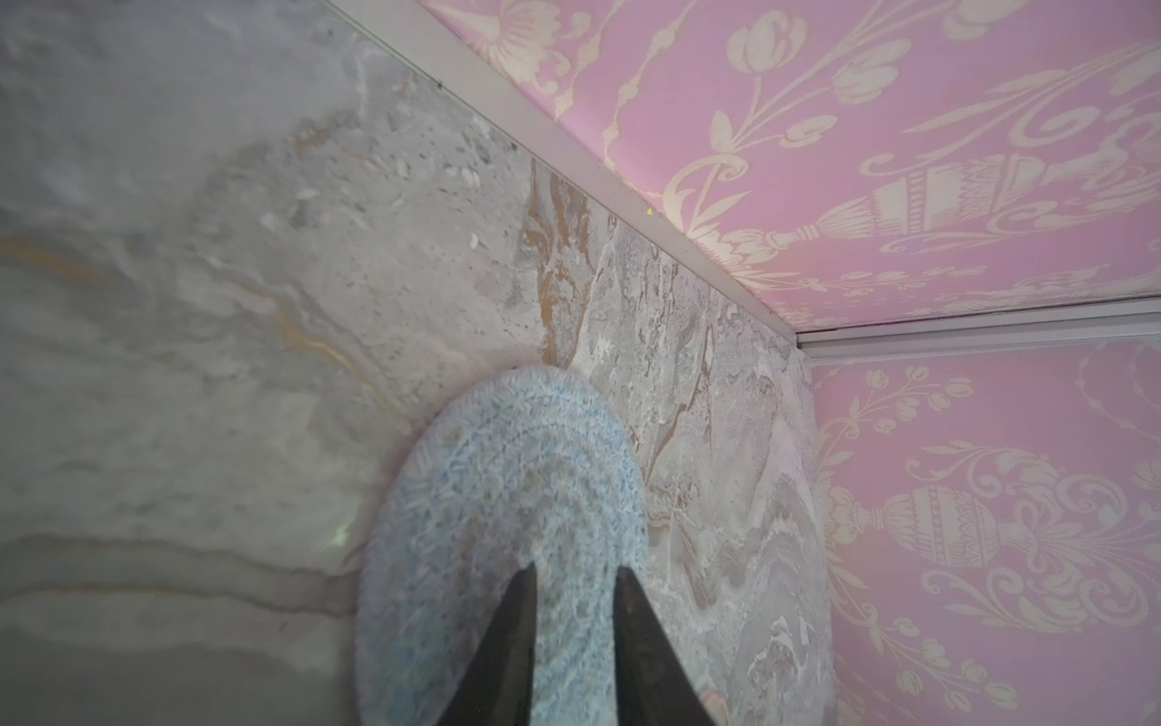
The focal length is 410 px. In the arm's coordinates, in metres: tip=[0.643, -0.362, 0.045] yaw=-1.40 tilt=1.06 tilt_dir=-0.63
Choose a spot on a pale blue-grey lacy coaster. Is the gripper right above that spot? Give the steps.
Pale blue-grey lacy coaster: at (503, 497)
Where the gripper would land: (502, 572)
Gap right in the image ≈ -0.005 m
Gap up in the image ≈ 0.018 m
Image right, in the arm's axes = (cos(yaw), sin(yaw)) = (cos(-1.40), sin(-1.40)) = (0.170, -0.985)
Image up, in the arm's axes = (-sin(yaw), cos(yaw)) = (0.985, 0.170)
Move = gap right * image right + gap up * image up = -0.005 * (0.170, -0.985) + 0.018 * (0.985, 0.170) = (0.017, 0.008) m
Target = tip + move = (0.643, -0.362) + (0.017, 0.008) = (0.660, -0.354) m
Length of the move = sqrt(0.017^2 + 0.008^2) = 0.019 m
Lined up (within 0.02 m)? 0.019 < 0.02, so yes
